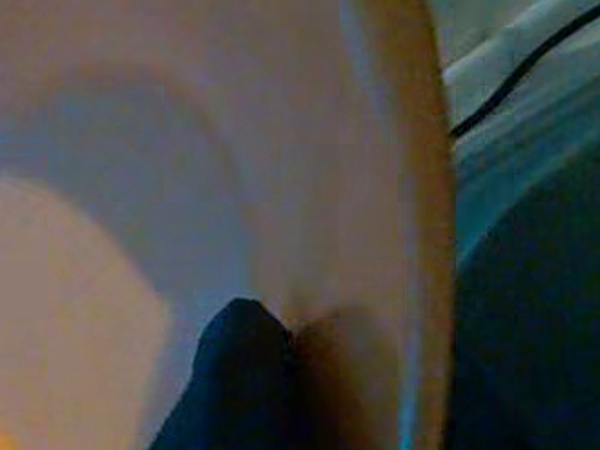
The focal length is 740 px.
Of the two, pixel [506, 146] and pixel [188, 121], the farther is pixel [506, 146].
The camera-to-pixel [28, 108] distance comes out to 13.7 centimeters.
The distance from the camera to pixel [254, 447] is 6.2 centimeters.
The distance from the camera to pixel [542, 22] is 40.3 centimeters.
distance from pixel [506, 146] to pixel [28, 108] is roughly 27.6 centimeters
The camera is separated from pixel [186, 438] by 6.4 centimeters.
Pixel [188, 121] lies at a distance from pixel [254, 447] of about 6.6 centimeters.
